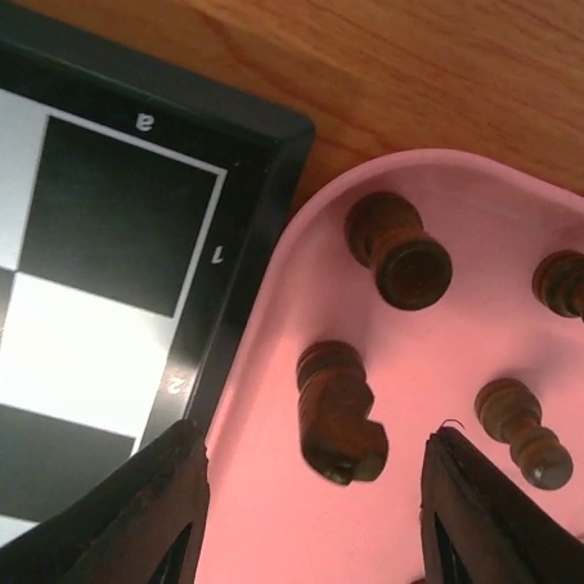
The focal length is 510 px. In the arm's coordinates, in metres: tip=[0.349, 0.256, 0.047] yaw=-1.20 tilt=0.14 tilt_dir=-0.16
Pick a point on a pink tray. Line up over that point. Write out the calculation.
Pink tray: at (286, 526)
Spot straight below the gripper: (320, 453)
Error right in the picture ≈ -0.007 m
Error up in the picture ≈ -0.051 m
Picture right, in the arm's axes = (cos(yaw), sin(yaw)) = (cos(-1.20), sin(-1.20)) = (0.362, -0.932)
Picture up, in the arm's axes = (-sin(yaw), cos(yaw)) = (0.932, 0.362)
Move = error right · picture right + error up · picture up = -0.007 · (0.362, -0.932) + (-0.051) · (0.932, 0.362) = (-0.050, -0.012) m
New position = tip + move = (0.349, 0.256) + (-0.050, -0.012) = (0.299, 0.244) m
Distance to move = √((-0.050)² + (-0.012)²) = 0.051 m
Already lined up (within 0.02 m)? 0.051 ≥ 0.02, so no
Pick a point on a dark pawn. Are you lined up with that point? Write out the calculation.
Dark pawn: at (573, 287)
Spot straight below the gripper: (320, 453)
Error right in the picture ≈ 0.058 m
Error up in the picture ≈ 0.023 m
Picture right, in the arm's axes = (cos(yaw), sin(yaw)) = (cos(-1.20), sin(-1.20)) = (0.362, -0.932)
Picture up, in the arm's axes = (-sin(yaw), cos(yaw)) = (0.932, 0.362)
Move = error right · picture right + error up · picture up = 0.058 · (0.362, -0.932) + 0.023 · (0.932, 0.362) = (0.042, -0.046) m
New position = tip + move = (0.349, 0.256) + (0.042, -0.046) = (0.391, 0.210) m
Distance to move = √(0.042² + (-0.046)²) = 0.062 m
Lined up (within 0.02 m)? 0.062 ≥ 0.02, so no
